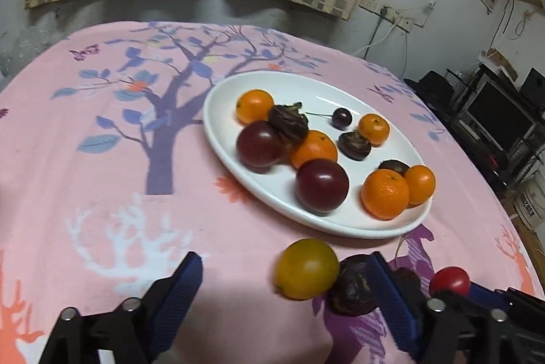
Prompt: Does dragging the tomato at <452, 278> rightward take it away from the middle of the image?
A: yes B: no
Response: A: yes

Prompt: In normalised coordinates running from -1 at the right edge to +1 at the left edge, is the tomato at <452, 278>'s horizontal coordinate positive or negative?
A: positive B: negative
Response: B: negative

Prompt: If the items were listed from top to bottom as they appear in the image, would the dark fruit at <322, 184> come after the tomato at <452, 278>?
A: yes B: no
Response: B: no

